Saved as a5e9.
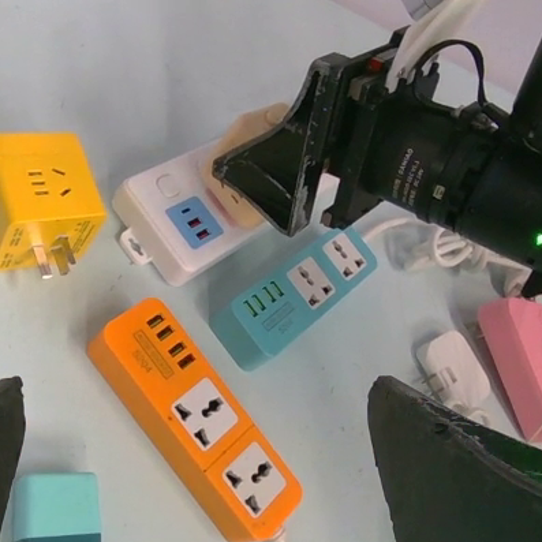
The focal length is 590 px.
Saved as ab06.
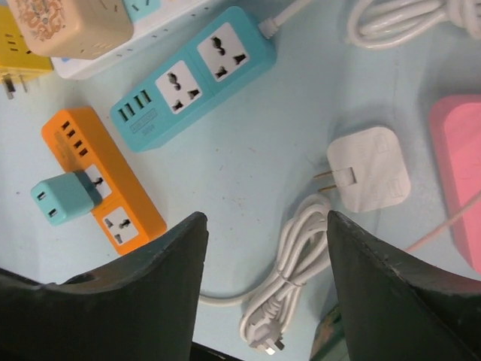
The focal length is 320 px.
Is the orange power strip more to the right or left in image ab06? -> left
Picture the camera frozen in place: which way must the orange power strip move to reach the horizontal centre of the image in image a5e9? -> right
